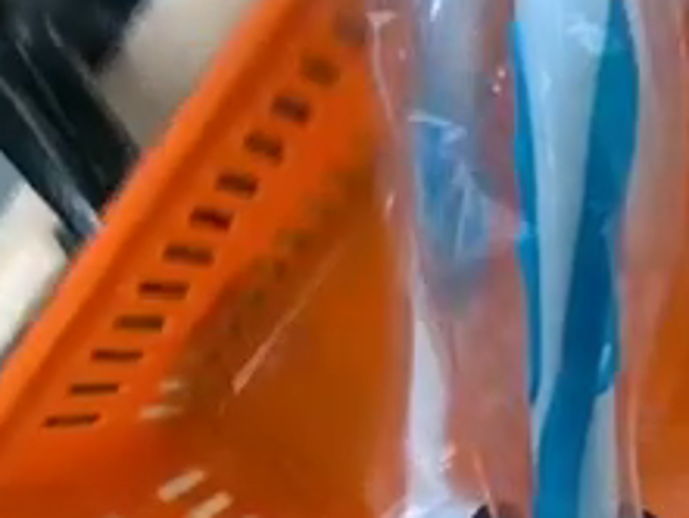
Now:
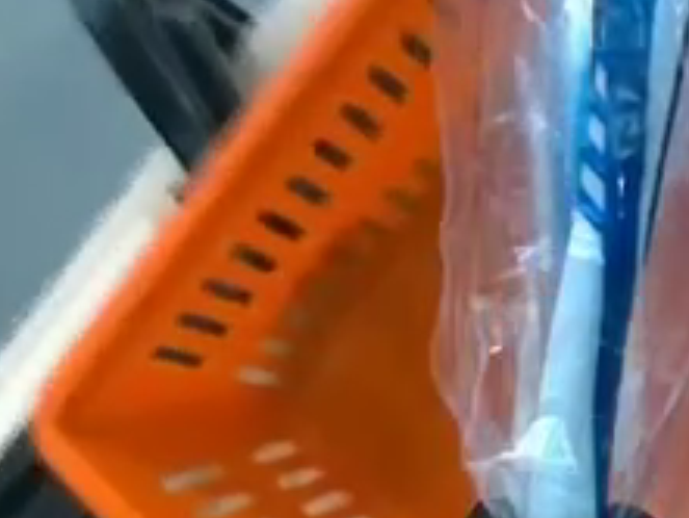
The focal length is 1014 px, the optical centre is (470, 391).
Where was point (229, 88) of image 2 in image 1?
[107, 111]
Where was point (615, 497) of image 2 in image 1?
moved
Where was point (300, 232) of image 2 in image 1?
[187, 283]
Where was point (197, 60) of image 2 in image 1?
[67, 85]
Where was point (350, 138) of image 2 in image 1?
[229, 198]
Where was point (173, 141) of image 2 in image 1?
[47, 191]
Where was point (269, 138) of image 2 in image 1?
[140, 218]
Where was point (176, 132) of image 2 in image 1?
[49, 183]
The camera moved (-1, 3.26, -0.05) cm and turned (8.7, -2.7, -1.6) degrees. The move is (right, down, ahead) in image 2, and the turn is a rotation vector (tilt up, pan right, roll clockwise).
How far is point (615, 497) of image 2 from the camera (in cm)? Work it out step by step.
Same point in image 1: it moved, so can't triangulate
Depth ≈ 9.7 cm
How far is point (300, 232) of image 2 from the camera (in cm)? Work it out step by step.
Same point in image 1: (187, 283)
Lens distortion: small
With the camera's turn undone = (187, 283) rotated by (-8.7, 2.7, 1.6) degrees = (240, 431)
Parallax in y = 431 - 232 = 199 px
Pixels from centre = 431 - 391 = 40 px
Depth = (focal length * move down - pixels from centre * move ahead) / parallax = (1014 * 3.26 - 40 * (-0.05)) / 199 = (3305.64 - (-2)) / 199 = 3307.64 / 199 = 16.6 cm
